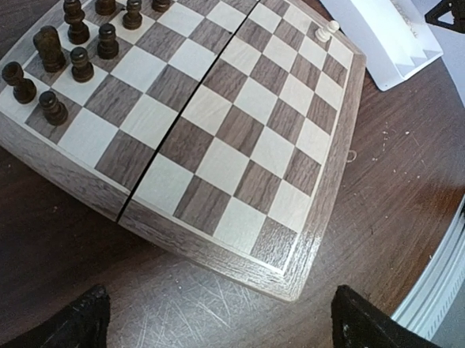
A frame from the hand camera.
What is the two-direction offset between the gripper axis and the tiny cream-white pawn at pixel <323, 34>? right 10.5 cm and up 11.4 cm
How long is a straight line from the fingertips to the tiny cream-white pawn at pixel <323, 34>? 26.4 cm
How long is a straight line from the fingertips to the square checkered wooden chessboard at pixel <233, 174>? 10.2 cm
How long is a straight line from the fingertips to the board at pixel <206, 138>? 11.4 cm
